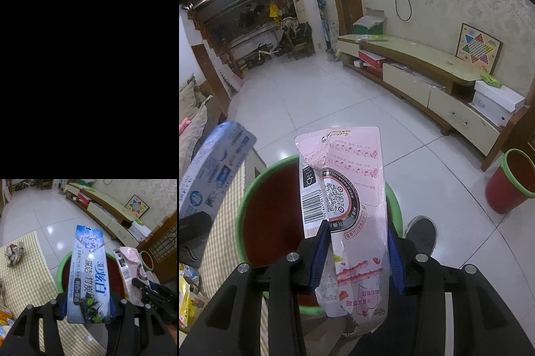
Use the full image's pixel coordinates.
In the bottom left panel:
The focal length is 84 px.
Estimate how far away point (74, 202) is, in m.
1.335
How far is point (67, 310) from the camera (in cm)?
7.2
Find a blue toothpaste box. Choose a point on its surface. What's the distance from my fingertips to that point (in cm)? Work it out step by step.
Where the fingertips would meet: pixel (88, 286), depth ≈ 13.1 cm
Blue toothpaste box: pixel (88, 274), depth ≈ 9.2 cm
Ahead = object depth - fingertip depth = 9.2 - 13.1 = -3.9 cm
Right of the fingertips ≈ -0.1 cm
Down from the fingertips ≈ -2.4 cm
Straight-line distance = √(ahead² + right² + down²) = √((-3.9)² + (-0.1)² + (-2.4)²) = 4.6 cm
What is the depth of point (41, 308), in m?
0.066
